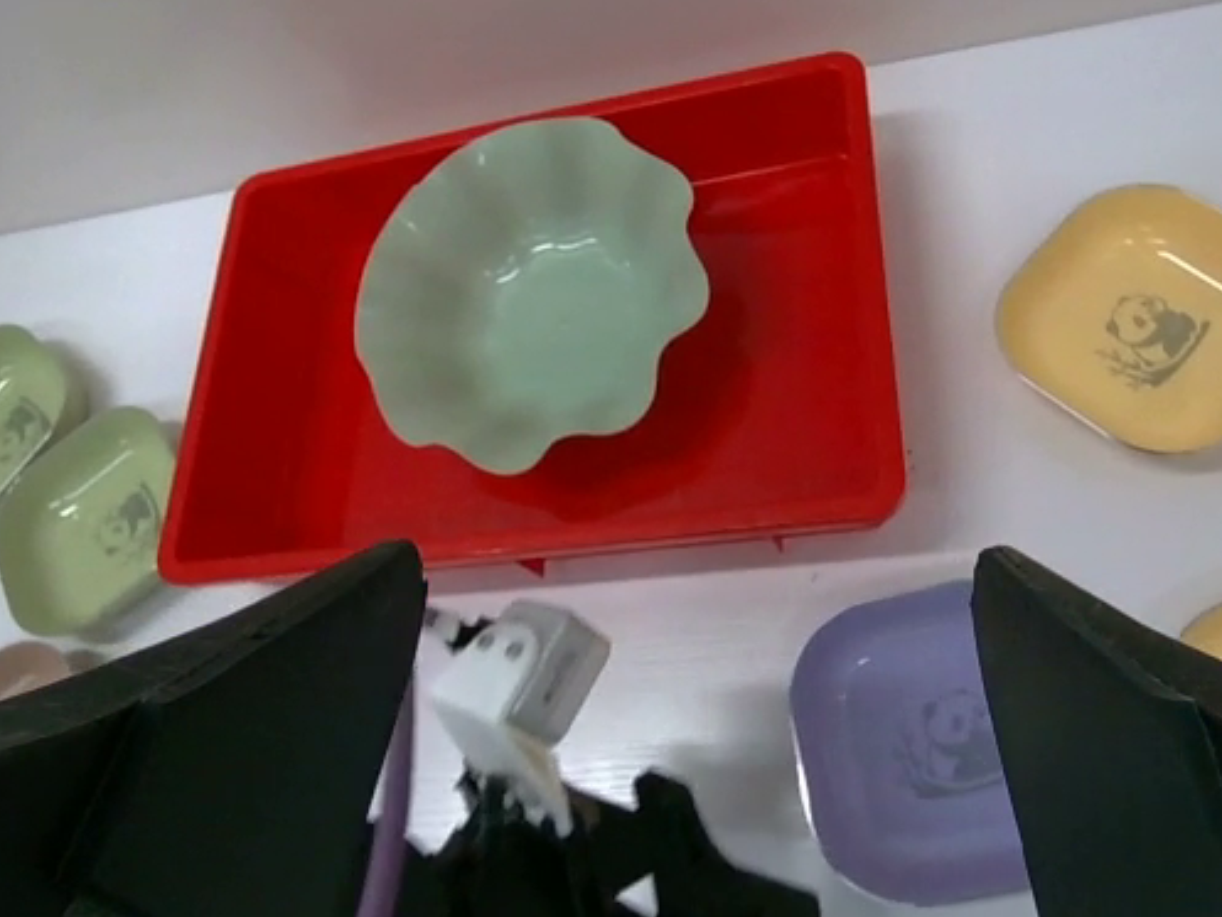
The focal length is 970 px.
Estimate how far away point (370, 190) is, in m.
0.66
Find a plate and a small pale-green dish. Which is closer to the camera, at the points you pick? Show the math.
Plate: pixel (896, 746), depth ≈ 49.1 cm
Small pale-green dish: pixel (77, 534), depth ≈ 68.1 cm
Comparison: 49.1 < 68.1
Answer: plate
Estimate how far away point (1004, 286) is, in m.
0.54
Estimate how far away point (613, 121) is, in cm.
60.6
